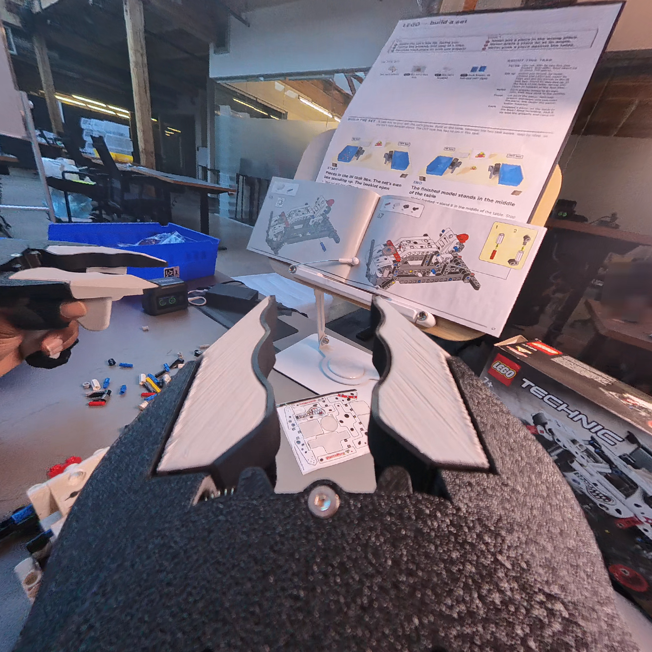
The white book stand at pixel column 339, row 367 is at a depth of 468 millimeters.
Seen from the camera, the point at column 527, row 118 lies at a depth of 317 millimeters.
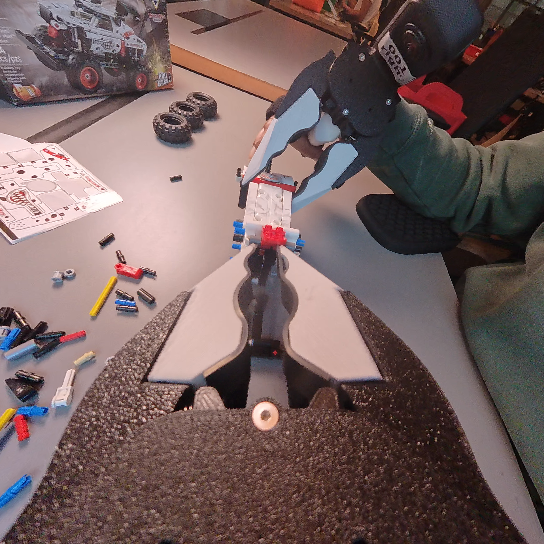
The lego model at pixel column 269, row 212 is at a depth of 197 millimeters.
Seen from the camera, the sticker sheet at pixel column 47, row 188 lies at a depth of 250 millimeters.
